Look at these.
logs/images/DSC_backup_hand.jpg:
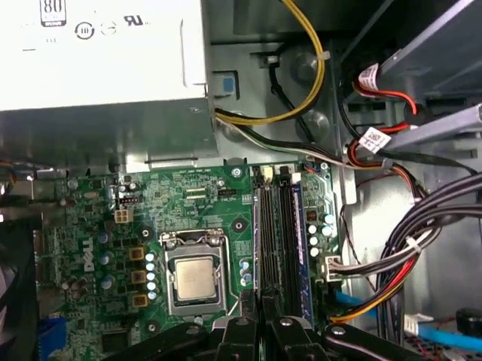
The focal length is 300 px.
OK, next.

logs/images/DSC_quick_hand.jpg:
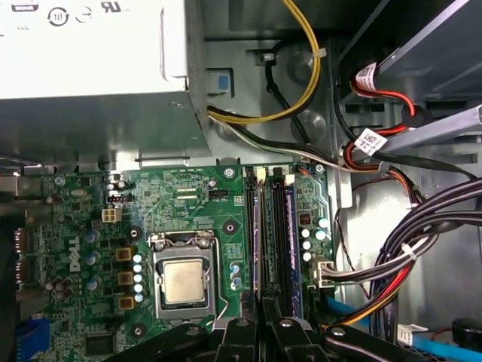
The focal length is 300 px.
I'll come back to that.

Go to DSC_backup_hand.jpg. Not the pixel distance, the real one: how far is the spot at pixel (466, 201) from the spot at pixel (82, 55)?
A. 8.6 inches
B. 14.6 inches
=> A. 8.6 inches
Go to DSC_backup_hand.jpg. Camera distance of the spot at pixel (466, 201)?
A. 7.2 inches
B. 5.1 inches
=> A. 7.2 inches
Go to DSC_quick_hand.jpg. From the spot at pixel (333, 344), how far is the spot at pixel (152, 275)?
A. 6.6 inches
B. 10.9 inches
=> A. 6.6 inches
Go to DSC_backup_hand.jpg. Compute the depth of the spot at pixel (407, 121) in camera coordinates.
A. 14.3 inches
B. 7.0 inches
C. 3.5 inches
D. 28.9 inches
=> B. 7.0 inches
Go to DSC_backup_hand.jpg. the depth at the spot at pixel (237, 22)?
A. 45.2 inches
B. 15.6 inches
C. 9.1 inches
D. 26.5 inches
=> C. 9.1 inches
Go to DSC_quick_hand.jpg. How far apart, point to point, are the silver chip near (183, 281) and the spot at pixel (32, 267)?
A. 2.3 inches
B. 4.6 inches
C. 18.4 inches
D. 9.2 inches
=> B. 4.6 inches
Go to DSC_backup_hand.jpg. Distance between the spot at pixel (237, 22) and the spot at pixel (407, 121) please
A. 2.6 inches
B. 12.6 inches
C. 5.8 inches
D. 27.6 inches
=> C. 5.8 inches
